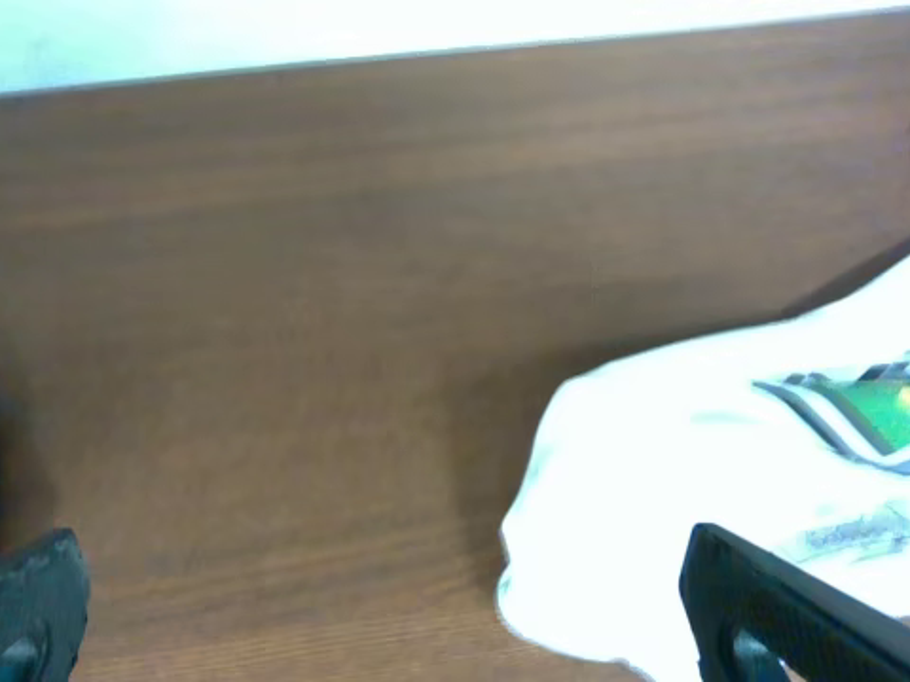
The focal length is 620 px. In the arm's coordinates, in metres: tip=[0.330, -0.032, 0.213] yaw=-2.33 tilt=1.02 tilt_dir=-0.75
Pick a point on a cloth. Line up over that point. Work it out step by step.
Cloth: at (797, 432)
Spot straight below the gripper: (391, 670)
Error right in the image ~ 0.187 m
Error up in the image ~ 0.093 m
Image right, in the arm's axes = (cos(yaw), sin(yaw)) = (cos(-2.33), sin(-2.33)) = (-0.688, -0.725)
Image up, in the arm's axes = (-sin(yaw), cos(yaw)) = (0.725, -0.688)
Move = error right * image right + error up * image up = 0.187 * (-0.688, -0.725) + 0.093 * (0.725, -0.688) = (-0.061, -0.200) m
New position = tip + move = (0.330, -0.032) + (-0.061, -0.200) = (0.269, -0.232) m
Length of the move = sqrt((-0.061)**2 + (-0.200)**2) = 0.209 m
Lined up to begin with (within 0.02 m)? 0.209 >= 0.02, so no
